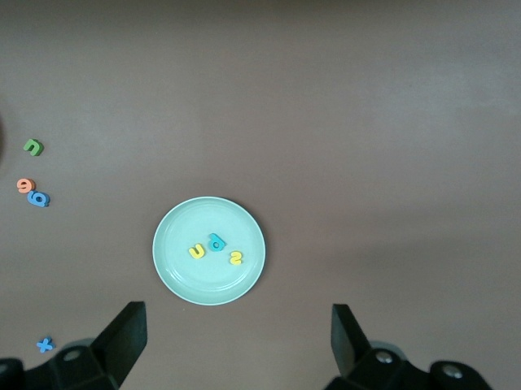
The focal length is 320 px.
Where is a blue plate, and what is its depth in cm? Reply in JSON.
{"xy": [208, 279], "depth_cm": 58.2}
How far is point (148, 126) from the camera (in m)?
0.555
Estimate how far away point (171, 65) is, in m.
0.544
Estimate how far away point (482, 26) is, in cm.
54.4
